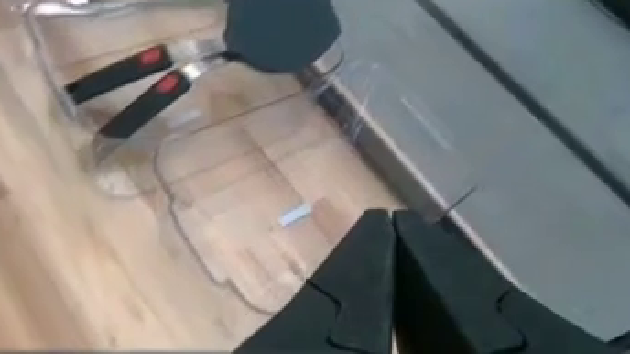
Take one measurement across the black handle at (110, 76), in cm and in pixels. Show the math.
Physical size ≈ 10.0 cm
Opposite edges: (69, 93), (169, 53)
Size in pixels = √((169 - 69)² + (93 - 53)²) = 108 px
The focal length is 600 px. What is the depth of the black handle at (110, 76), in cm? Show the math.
Depth = focal length · physical size / size in pixels = 600 · 10.0 / 108 = 55.6 cm
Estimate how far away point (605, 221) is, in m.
1.937
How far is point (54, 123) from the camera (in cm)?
56.1
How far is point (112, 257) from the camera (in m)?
0.501
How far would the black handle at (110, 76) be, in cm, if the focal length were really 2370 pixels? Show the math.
Depth = focal length · physical size / size in pixels = 2370 · 10.0 / 108 = 219.4 cm
